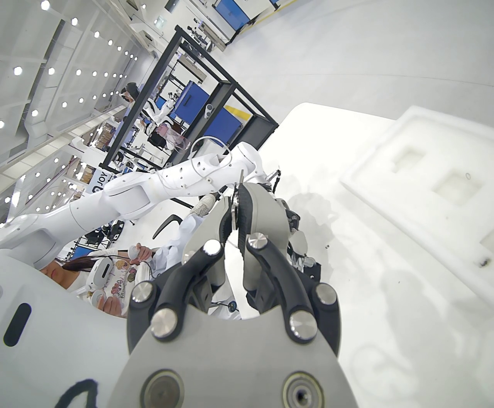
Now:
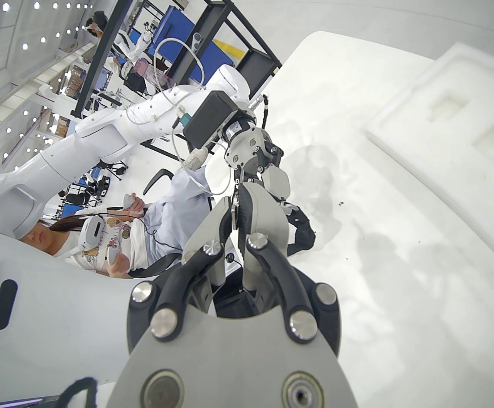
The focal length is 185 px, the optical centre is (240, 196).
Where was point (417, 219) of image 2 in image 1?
[394, 259]
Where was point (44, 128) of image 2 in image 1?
[71, 174]
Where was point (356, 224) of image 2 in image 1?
[342, 266]
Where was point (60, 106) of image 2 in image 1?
[88, 156]
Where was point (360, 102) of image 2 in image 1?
[338, 158]
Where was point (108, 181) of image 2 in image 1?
[122, 225]
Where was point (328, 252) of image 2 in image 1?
hidden
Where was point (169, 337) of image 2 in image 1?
on the gripper
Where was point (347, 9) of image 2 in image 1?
[338, 78]
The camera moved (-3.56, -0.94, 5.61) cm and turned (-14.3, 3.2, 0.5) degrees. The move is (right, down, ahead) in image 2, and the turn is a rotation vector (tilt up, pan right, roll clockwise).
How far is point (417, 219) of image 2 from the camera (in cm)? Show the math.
Same point in image 1: (394, 259)
Lens distortion: too large to triangulate
Depth by eye: about 27.6 cm
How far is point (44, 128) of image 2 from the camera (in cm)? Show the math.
Same point in image 1: (71, 174)
Lens distortion: too large to triangulate
Depth by eye: about 455.5 cm
